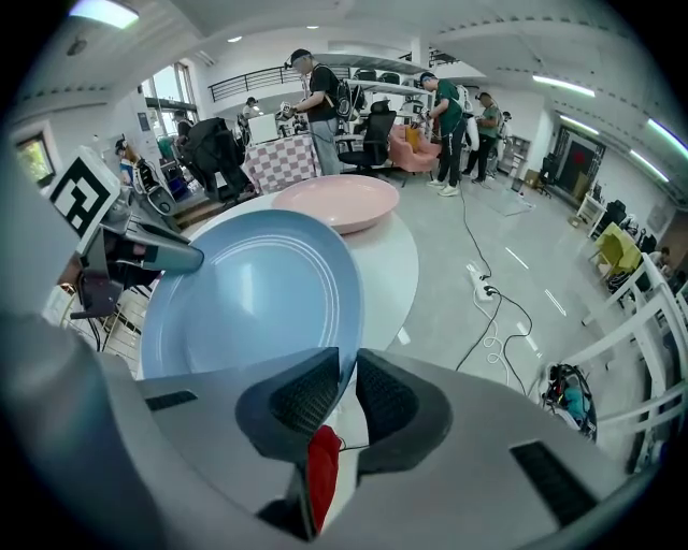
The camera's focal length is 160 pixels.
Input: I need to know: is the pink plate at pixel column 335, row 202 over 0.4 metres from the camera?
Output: no
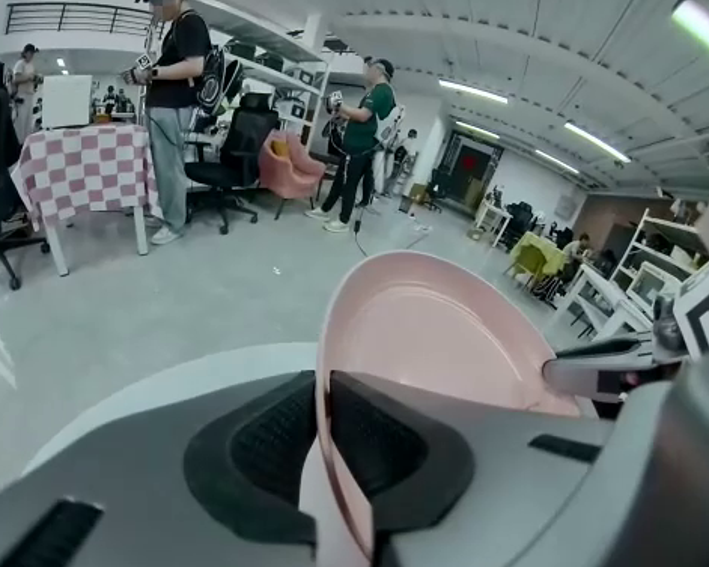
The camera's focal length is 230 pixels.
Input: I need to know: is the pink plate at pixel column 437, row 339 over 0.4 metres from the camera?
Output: no
